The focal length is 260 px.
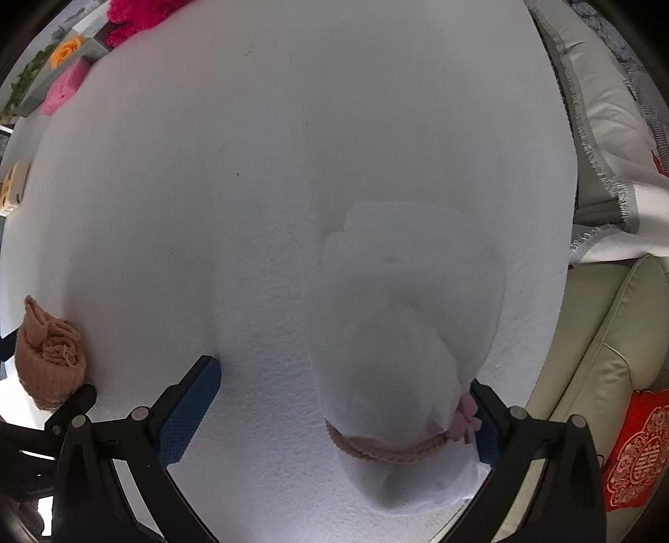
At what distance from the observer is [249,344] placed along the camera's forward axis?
128 mm

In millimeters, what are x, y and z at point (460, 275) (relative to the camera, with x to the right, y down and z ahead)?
(69, -5, 122)

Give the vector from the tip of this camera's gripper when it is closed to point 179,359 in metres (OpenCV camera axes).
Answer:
(-0.090, 0.007, 0.000)

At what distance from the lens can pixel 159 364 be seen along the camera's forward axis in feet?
0.427

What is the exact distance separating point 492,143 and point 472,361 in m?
0.136

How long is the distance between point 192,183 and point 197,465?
0.187 meters

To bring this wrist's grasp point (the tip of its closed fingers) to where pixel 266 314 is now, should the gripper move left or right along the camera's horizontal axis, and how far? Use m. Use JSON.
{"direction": "left", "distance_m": 0.033}

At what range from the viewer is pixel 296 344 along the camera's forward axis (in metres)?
0.127

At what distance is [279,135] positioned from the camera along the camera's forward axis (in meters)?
0.126

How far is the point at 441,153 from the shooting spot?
12.4 centimetres

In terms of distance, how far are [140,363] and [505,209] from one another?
25.0cm

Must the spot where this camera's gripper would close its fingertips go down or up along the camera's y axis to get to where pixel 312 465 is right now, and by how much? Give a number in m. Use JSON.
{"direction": "down", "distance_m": 0.073}

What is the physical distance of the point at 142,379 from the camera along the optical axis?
5.16 inches

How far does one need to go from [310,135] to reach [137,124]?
0.146 meters

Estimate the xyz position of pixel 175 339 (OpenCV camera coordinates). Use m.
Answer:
(-0.090, 0.032, 0.130)

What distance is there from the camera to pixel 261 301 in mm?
128

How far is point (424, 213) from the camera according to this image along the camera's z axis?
4.90 inches

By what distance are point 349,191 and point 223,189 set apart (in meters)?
0.069

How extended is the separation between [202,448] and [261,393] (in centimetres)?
6.7

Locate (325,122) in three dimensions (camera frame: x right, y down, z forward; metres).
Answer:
(-0.002, -0.093, 0.125)

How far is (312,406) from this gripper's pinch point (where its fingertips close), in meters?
0.030

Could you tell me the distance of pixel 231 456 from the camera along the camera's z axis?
130mm
